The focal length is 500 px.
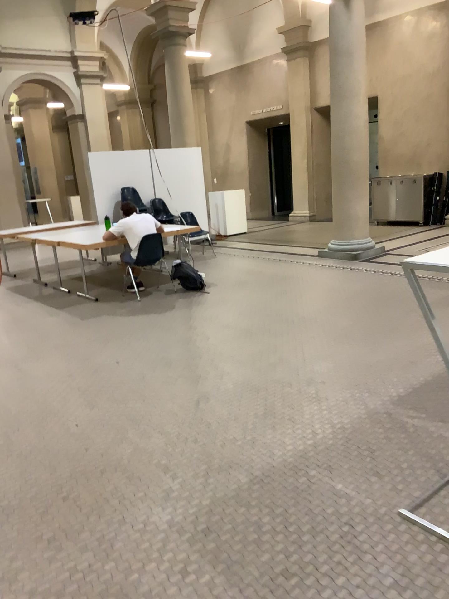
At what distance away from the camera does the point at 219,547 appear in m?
2.01

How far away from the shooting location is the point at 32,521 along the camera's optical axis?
2236 millimetres

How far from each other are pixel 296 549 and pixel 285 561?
0.25 feet

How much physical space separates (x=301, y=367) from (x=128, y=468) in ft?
5.30

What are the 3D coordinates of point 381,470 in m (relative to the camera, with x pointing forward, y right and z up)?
(2.41, 0.77, -0.86)

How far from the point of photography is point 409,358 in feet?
12.2

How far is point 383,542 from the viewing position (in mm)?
1954

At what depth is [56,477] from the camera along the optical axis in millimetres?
2562

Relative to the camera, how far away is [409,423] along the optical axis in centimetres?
281

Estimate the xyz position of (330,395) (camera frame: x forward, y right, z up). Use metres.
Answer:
(3.25, 0.69, -0.67)

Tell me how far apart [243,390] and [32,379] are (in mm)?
1700

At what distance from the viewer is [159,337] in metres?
4.67

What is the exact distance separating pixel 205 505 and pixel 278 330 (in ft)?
8.28

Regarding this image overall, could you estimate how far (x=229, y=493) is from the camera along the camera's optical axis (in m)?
2.33

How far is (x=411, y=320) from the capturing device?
4.60 m

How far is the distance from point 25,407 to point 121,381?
0.68 metres

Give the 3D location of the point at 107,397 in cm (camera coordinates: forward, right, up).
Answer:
(345, -81, -73)

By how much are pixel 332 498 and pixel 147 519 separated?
831 mm
